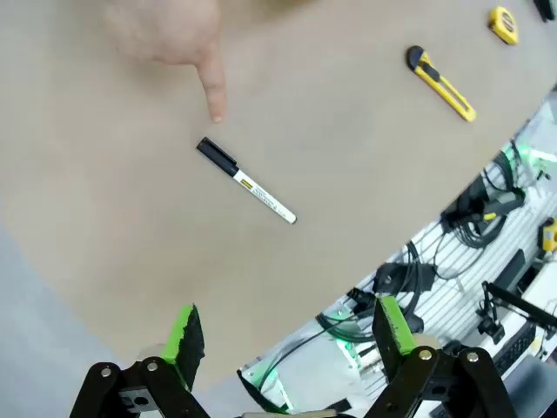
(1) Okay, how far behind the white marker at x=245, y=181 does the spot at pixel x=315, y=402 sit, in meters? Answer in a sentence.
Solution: My estimate is 0.101 meters.
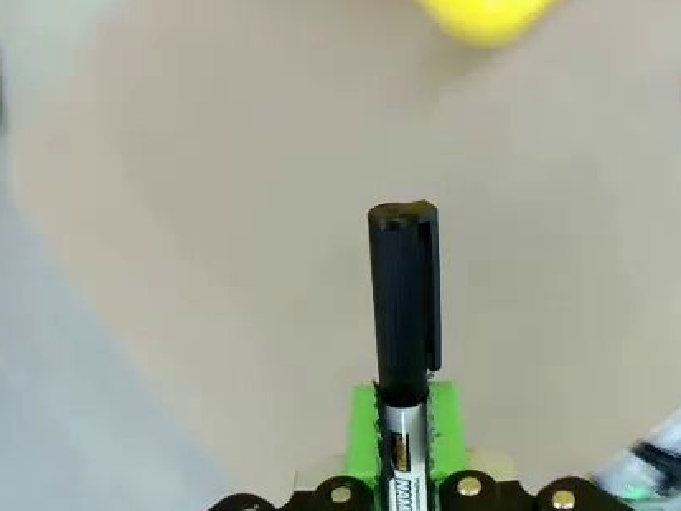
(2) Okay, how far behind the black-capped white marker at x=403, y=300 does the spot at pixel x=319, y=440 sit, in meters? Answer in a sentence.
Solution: My estimate is 0.401 meters.
